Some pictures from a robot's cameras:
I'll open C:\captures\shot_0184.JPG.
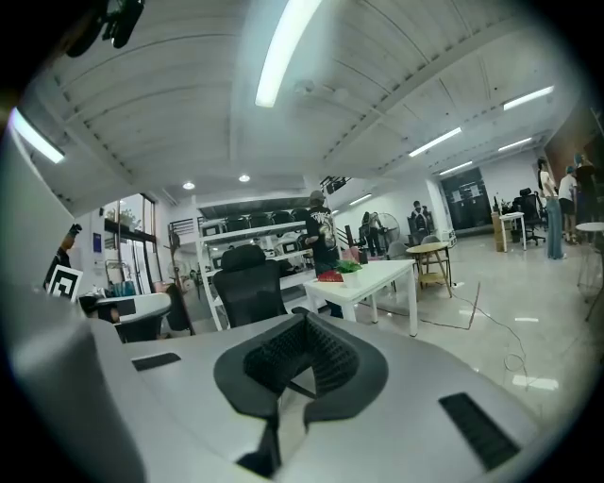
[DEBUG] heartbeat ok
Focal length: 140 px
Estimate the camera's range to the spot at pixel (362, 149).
2.77m
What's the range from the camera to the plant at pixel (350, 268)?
0.84m
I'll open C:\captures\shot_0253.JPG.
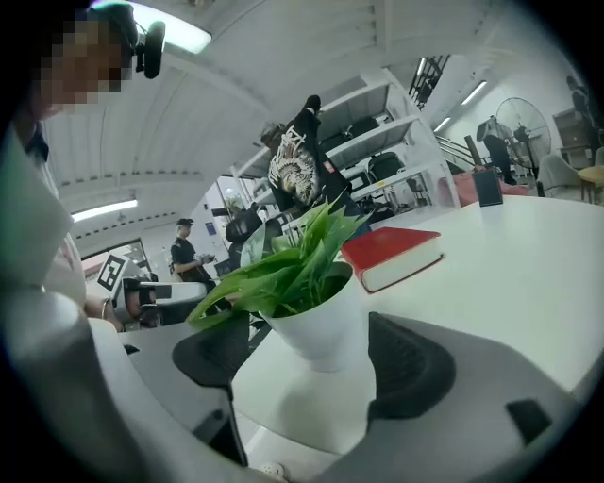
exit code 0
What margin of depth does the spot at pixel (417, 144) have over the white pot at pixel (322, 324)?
1.00m
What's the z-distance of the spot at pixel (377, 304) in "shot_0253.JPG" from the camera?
0.21m
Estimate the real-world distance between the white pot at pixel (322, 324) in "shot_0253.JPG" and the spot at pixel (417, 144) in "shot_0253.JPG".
1.92m
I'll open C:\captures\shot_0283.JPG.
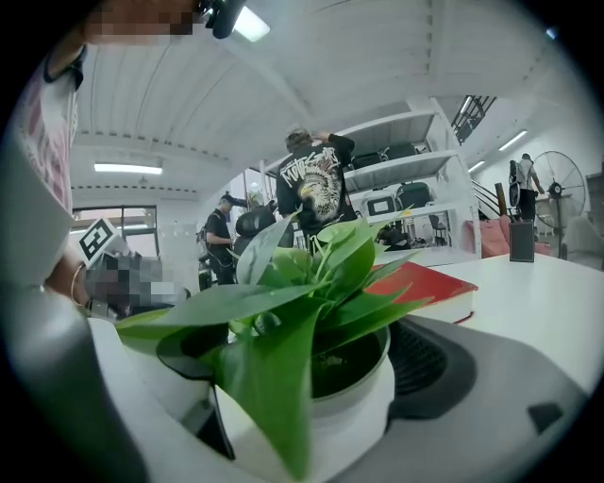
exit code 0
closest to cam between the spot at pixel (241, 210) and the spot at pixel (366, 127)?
the spot at pixel (366, 127)
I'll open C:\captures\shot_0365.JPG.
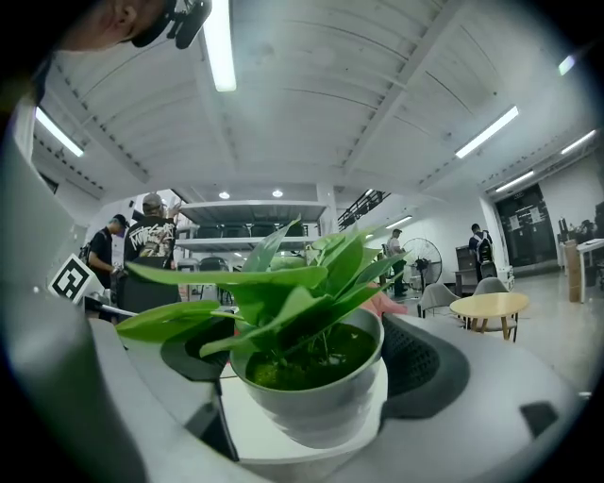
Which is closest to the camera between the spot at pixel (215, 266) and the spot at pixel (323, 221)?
the spot at pixel (215, 266)
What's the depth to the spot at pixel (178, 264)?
1.39m
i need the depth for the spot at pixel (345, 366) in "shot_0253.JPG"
0.12m
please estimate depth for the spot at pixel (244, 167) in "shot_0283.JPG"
2.91m
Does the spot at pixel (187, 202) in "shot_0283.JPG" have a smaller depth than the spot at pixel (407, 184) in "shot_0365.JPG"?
no
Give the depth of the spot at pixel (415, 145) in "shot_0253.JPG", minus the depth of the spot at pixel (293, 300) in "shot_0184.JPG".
-1.64m
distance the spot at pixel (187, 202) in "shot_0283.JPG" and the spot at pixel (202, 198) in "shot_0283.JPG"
0.51m
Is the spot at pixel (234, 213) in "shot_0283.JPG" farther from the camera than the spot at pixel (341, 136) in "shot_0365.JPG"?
yes
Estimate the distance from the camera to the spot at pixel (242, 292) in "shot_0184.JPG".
1.03m
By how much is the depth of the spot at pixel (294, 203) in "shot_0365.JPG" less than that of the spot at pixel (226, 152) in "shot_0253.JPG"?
0.66m
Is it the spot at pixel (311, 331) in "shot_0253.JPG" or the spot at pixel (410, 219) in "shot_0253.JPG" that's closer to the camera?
the spot at pixel (311, 331) in "shot_0253.JPG"
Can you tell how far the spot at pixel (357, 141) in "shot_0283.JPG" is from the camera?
1.27m
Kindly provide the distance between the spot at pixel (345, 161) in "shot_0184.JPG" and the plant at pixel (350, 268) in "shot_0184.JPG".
3.31m
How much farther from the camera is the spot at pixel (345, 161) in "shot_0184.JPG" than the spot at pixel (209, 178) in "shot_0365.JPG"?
1.07m
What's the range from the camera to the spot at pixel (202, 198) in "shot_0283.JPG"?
3.81m
